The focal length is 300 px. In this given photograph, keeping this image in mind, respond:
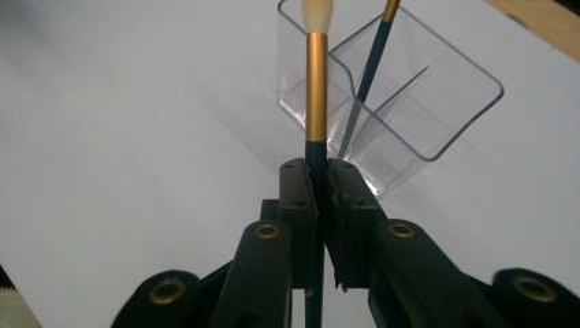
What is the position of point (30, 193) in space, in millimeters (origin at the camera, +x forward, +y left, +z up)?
(227, 199, -23)

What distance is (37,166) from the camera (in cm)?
23.5

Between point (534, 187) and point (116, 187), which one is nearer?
point (116, 187)

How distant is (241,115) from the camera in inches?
10.40

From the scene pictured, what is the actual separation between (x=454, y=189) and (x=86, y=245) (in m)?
0.292

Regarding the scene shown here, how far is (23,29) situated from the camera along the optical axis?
0.923ft

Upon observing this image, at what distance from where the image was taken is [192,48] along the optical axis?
11.32 inches

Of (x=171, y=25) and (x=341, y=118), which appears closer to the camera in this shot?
(x=341, y=118)

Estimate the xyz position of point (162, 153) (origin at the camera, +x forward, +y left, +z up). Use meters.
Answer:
(0.246, 0.106, 0.008)

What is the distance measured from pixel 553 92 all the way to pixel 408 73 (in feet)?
0.654

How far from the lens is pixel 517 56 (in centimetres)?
30.8

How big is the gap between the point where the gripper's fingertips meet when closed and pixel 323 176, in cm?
1.7

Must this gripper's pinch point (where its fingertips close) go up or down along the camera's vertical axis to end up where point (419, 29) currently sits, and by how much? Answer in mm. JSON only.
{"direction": "up", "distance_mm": 89}

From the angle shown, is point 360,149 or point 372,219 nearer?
point 372,219

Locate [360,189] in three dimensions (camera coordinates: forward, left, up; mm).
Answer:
(81, -19, -7)

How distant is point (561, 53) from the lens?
1.032 ft

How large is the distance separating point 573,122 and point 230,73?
0.331m

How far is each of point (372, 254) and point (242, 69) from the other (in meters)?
0.247

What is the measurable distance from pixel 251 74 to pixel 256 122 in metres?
0.052

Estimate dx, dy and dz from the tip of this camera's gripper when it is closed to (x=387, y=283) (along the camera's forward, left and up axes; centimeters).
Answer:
(-4.8, -1.3, -1.9)

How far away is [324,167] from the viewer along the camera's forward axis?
94 millimetres

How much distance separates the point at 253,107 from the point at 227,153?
5.0cm

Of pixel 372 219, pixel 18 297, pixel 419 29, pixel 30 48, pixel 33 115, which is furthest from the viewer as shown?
pixel 30 48

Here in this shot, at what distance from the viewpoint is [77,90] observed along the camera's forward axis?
262 mm

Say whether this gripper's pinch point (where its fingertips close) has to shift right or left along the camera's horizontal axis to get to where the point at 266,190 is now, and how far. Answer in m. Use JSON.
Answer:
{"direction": "left", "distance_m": 0.028}

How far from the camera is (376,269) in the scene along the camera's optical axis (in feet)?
0.226

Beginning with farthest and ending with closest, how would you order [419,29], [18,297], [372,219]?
[18,297], [419,29], [372,219]
